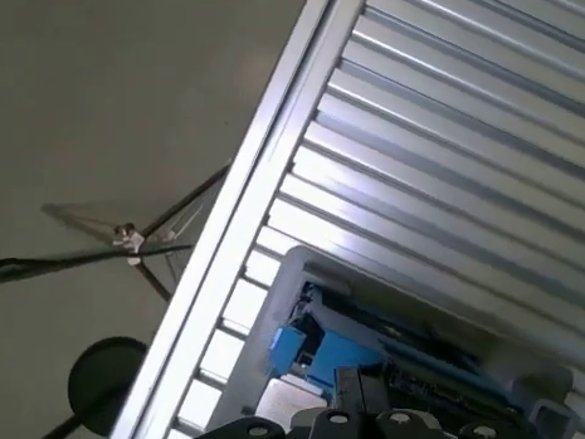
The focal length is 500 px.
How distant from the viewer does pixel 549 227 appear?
0.338 meters

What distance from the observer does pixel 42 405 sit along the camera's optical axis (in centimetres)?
116.2

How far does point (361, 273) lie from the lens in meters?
0.348

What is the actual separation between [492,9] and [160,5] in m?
1.014

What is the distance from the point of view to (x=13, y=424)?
3.824 ft

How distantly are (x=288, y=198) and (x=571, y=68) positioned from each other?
0.716 ft

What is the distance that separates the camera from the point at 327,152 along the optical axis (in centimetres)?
35.7

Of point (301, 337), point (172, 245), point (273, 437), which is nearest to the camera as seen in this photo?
point (273, 437)

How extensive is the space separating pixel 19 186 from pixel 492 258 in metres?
1.156

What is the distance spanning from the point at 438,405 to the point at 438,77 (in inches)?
9.50

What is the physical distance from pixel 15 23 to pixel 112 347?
0.803 m

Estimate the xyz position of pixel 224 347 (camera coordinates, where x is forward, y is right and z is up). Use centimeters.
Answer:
(35.5, -4.8, -9.2)

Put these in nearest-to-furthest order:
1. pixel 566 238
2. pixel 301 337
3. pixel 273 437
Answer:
pixel 273 437 < pixel 301 337 < pixel 566 238

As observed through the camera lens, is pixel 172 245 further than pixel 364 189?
Yes

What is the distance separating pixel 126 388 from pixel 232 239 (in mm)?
891

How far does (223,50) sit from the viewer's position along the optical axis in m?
1.170

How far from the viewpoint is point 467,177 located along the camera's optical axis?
34.5cm

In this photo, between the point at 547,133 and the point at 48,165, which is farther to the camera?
the point at 48,165

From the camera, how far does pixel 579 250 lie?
0.336 meters

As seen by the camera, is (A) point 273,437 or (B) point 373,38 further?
(B) point 373,38

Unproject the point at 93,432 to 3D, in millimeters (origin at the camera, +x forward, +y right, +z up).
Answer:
(1105, -440, -472)

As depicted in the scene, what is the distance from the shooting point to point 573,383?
13.13 inches

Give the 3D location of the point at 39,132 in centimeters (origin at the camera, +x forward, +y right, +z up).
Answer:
(119.5, -59.1, 20.3)
